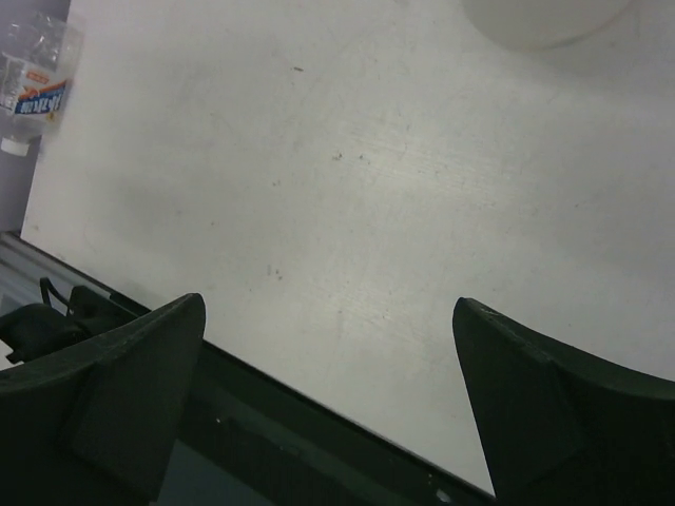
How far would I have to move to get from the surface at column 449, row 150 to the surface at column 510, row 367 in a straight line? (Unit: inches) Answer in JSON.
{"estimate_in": 13.6}
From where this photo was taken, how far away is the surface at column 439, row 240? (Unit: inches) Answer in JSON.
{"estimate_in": 16.5}
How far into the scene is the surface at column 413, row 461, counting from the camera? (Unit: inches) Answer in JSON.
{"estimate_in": 17.1}
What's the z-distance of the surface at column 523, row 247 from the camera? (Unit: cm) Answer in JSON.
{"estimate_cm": 39.0}
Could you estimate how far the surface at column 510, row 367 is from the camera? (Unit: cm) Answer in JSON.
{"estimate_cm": 9.9}
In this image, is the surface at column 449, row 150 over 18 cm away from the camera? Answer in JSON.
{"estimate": true}
